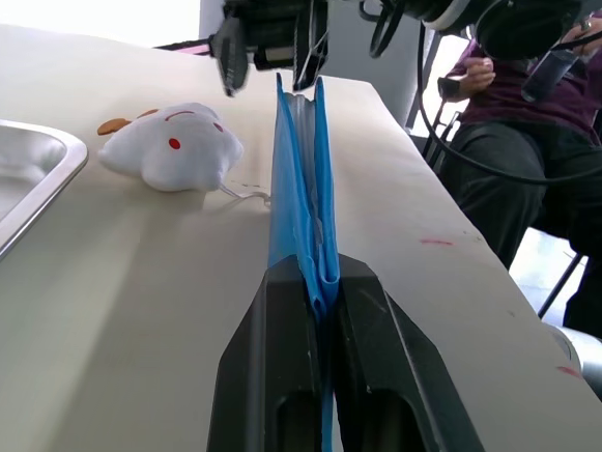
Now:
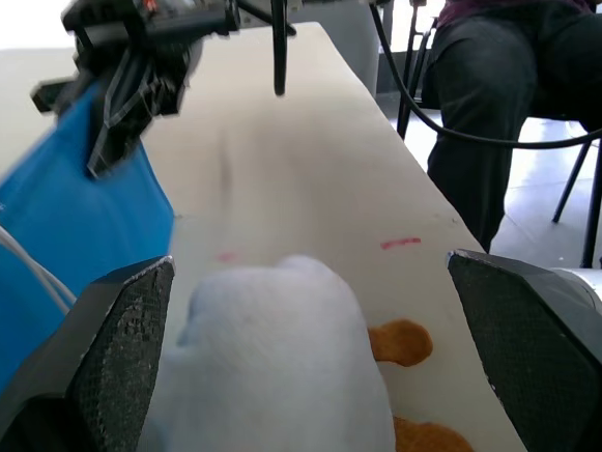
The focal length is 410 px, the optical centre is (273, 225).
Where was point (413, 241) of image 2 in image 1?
[446, 243]
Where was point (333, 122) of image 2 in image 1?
[381, 154]
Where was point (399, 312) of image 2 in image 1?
[434, 281]
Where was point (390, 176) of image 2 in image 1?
[428, 200]
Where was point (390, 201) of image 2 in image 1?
[427, 215]
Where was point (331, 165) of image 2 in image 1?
[379, 181]
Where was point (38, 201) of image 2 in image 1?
moved
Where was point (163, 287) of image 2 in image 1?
on the gripper
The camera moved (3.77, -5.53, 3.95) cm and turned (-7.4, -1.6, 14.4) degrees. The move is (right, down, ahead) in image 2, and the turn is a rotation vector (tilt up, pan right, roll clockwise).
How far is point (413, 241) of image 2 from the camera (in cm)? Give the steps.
Same point in image 1: (446, 243)
Lens distortion: small
With the camera's turn undone = (446, 243) rotated by (7.4, 1.6, -14.4) degrees = (454, 144)
Shift in y = 144 - 241 = -97 px
Pixels from centre = 144 - 225 = -81 px
Depth = (focal length * move down - pixels from centre * move ahead) / shift = (410 * (-5.53) - (-81) * 3.95) / (-97) = (-2267.3 - (-319.95)) / (-97) = -1947.35 / (-97) = 20.1 cm
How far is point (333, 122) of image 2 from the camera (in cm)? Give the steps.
Same point in image 1: (381, 154)
Lens distortion: small
With the camera's turn undone = (381, 154) rotated by (7.4, 1.6, -14.4) degrees = (369, 70)
Shift in y = 70 - 122 = -52 px
Pixels from centre = 70 - 225 = -155 px
Depth = (focal length * move down - pixels from centre * move ahead) / shift = (410 * (-5.53) - (-155) * 3.95) / (-52) = (-2267.3 - (-612.25)) / (-52) = -1655.05 / (-52) = 31.8 cm
